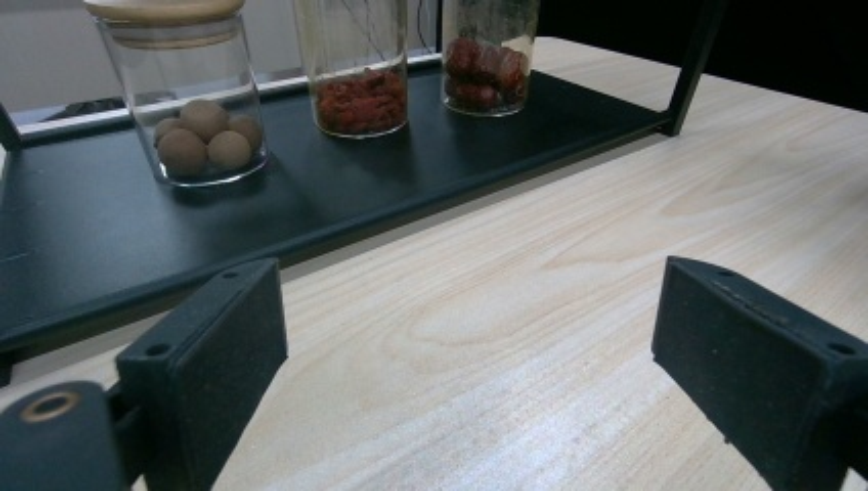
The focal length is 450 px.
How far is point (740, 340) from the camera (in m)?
0.07
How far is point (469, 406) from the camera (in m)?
0.14
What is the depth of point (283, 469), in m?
0.13
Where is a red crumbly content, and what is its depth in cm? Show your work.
Position in the image: (361, 97)
Edge pixels: (316, 102), (406, 102)
Size in the image = 406 - 316 = 90 px
True size: about 5.8 cm
Depth = focal length * true size / size in the image = 450 * 5.8 / 90 = 29.0 cm
